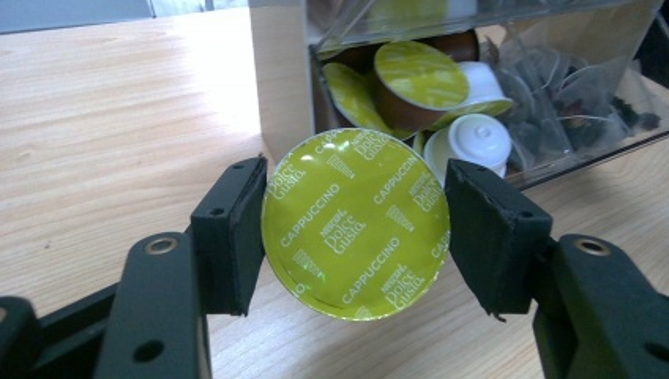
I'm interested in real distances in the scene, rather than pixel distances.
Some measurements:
1. Say how far the point at x=120, y=116 is from the point at x=240, y=93. Roughly is fine.
0.10 meters
2. How far off is the point at x=396, y=343 from whoever took this picture? Roughly is fine.
0.19 meters
3. Which of the point at x=24, y=240 or the point at x=240, y=93 is the shorter distance from the camera?
the point at x=24, y=240
